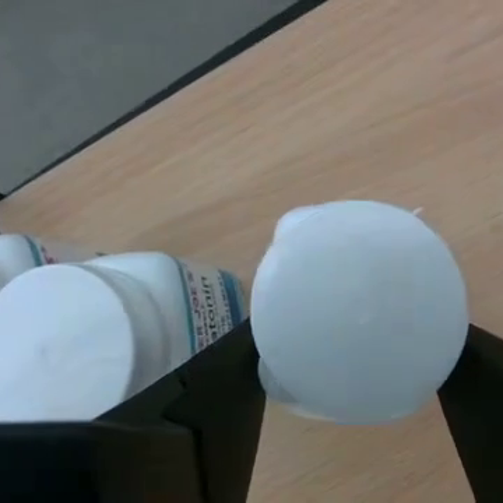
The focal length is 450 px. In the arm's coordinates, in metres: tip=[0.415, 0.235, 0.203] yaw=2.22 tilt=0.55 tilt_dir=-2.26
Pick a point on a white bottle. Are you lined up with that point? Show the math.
White bottle: pixel (358, 308)
Spot straight below the gripper: (348, 335)
Error right in the image ≈ 0.004 m
Error up in the image ≈ 0.005 m
Image right, in the arm's axes = (cos(yaw), sin(yaw)) = (cos(2.22), sin(2.22)) = (-0.605, 0.797)
Image up, in the arm's axes = (-sin(yaw), cos(yaw)) = (-0.797, -0.605)
Move = error right × image right + error up × image up = 0.004 × (-0.605, 0.797) + 0.005 × (-0.797, -0.605) = (-0.006, 0.000) m
New position = tip + move = (0.415, 0.235) + (-0.006, 0.000) = (0.409, 0.235) m
Length of the move = √((-0.006)² + 0.000²) = 0.006 m
Lined up (within 0.02 m)? 0.006 < 0.02, so yes
